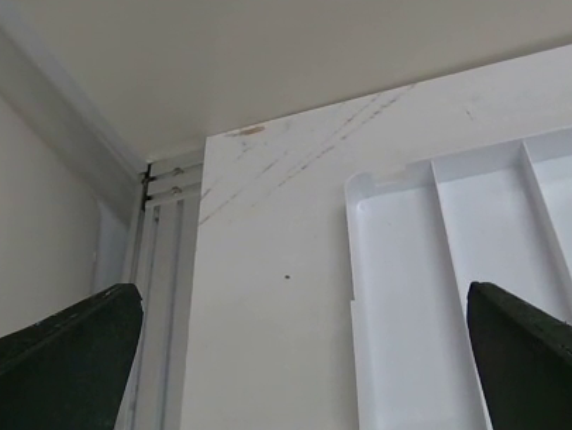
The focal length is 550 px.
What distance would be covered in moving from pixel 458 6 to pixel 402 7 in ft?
0.181

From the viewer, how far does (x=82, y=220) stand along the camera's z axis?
65.5 cm

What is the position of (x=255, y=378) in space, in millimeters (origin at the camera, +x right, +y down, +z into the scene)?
(-25, 136, 455)

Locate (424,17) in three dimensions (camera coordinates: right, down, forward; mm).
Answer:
(136, -193, 537)

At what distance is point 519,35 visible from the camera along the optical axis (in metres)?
0.554

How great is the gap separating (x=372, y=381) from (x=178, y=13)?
37.6cm

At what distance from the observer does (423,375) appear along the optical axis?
40.6 centimetres

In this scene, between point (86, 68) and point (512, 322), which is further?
point (86, 68)

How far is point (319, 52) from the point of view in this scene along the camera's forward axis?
567mm

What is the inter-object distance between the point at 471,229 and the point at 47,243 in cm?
42.4

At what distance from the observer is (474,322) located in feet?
0.457

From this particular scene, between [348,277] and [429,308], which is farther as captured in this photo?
[348,277]

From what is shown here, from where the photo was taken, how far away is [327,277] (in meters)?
0.491

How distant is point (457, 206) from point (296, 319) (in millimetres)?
174

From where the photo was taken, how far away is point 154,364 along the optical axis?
1.677ft

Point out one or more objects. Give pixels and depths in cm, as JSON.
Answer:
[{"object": "metal rail", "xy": [155, 312], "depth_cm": 54.7}]

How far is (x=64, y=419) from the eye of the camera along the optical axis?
0.363ft
